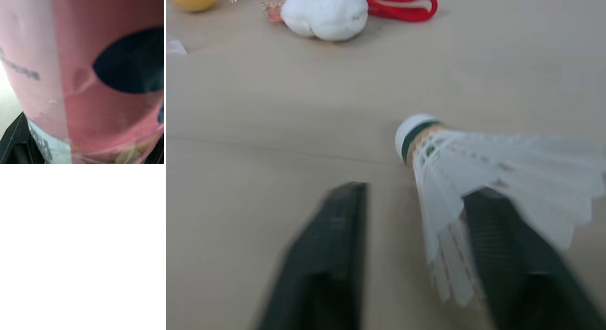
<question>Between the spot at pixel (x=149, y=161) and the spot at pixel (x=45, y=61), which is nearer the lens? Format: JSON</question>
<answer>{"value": "spot at pixel (x=45, y=61)"}</answer>
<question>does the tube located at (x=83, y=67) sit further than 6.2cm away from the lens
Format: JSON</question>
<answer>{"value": false}</answer>
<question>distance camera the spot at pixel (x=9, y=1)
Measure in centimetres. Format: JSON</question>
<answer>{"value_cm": 4.2}</answer>
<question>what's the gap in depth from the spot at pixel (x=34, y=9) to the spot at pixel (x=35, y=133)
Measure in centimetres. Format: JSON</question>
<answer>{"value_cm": 2.1}</answer>
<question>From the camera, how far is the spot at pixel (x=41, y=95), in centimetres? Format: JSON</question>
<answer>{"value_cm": 5.1}</answer>
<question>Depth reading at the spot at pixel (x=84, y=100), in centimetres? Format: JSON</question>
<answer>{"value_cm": 4.9}</answer>
